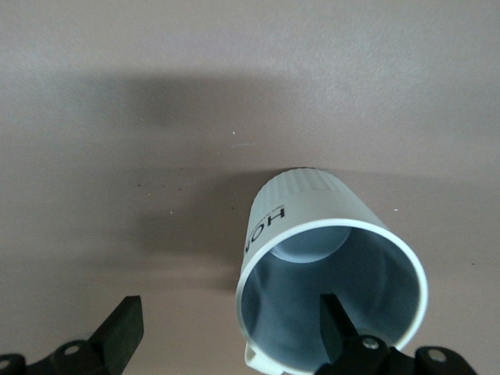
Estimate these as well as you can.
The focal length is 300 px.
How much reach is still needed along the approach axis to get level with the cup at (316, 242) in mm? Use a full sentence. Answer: For the fingertips to be even with the cup, the arm must advance 54 millimetres.
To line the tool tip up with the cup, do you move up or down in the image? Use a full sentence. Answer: The gripper, to aim squarely at the cup, must move in the image up.
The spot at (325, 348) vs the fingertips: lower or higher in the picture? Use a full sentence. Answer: In the picture, the spot at (325, 348) appears lower than the fingertips.
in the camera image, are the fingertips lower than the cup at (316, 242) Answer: Yes.
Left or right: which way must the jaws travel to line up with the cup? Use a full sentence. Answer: To center on the cup, the arm must translate right.
